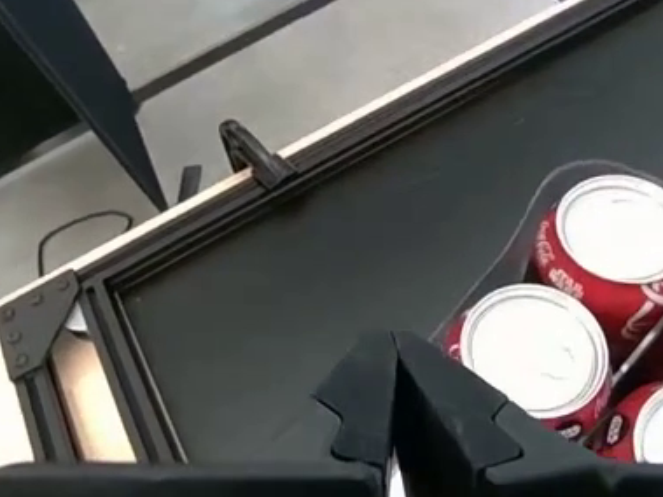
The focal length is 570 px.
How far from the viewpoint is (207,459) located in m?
0.34

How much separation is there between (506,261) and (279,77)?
5.013 ft

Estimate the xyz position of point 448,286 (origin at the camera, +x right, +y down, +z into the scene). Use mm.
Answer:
(79, 26, 382)

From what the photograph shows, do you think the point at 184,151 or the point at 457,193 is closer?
the point at 457,193

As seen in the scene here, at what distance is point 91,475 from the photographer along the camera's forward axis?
35 mm

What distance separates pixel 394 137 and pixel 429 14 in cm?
158.7

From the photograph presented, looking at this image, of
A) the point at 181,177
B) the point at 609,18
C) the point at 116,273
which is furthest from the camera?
the point at 181,177

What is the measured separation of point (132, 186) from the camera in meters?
1.62

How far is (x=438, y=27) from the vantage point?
5.986 ft

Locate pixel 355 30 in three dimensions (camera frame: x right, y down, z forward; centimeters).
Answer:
(8.1, -71.8, 188.0)

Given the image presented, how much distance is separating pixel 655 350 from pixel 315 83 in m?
1.62

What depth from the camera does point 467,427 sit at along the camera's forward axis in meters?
0.07

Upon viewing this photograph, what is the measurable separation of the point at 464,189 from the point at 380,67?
142.0cm

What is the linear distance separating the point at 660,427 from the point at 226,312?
27.5 centimetres

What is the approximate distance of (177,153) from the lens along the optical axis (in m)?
1.65

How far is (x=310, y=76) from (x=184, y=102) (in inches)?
15.84

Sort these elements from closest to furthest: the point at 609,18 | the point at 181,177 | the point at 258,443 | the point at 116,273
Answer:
the point at 258,443 < the point at 116,273 < the point at 609,18 < the point at 181,177

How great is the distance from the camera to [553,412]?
20.0 cm

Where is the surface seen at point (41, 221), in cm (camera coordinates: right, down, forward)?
(-81.9, -7.6, 159.9)

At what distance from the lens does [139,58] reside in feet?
6.54

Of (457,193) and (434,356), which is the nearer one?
(434,356)

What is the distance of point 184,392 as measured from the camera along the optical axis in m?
0.37

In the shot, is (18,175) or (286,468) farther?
(18,175)
